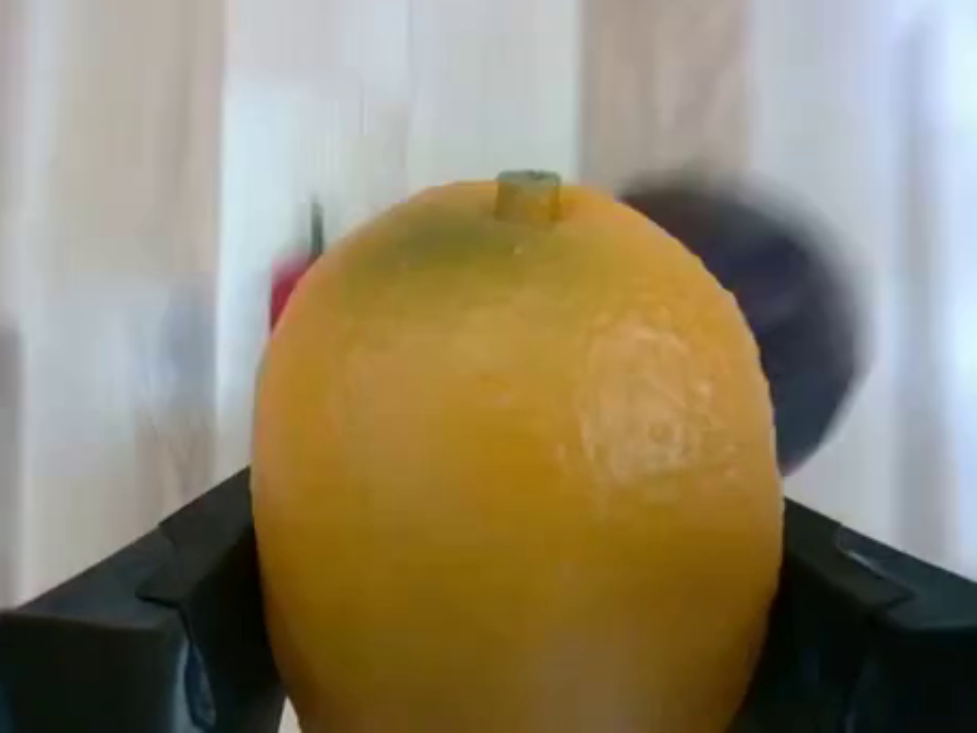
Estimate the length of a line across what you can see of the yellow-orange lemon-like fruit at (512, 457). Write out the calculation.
True size ≈ 4.9 cm
Opposite edges: (253, 457), (774, 457)
Size in pixels = 774 - 253 = 521 px
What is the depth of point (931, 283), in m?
0.18
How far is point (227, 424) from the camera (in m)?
0.16
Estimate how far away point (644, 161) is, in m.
0.17
